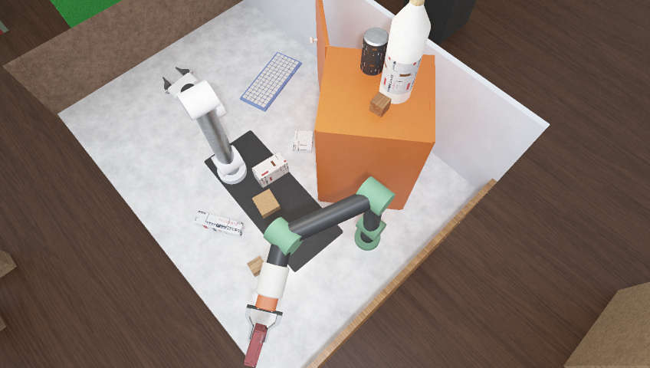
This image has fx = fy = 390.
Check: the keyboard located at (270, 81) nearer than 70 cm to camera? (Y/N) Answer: N
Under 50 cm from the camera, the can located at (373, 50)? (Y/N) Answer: N
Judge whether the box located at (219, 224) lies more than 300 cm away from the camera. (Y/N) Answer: N
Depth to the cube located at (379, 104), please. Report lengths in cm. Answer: 102 cm
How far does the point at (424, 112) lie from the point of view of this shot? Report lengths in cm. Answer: 106 cm
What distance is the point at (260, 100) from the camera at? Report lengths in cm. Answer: 165 cm
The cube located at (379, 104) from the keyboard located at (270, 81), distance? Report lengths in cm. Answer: 81 cm
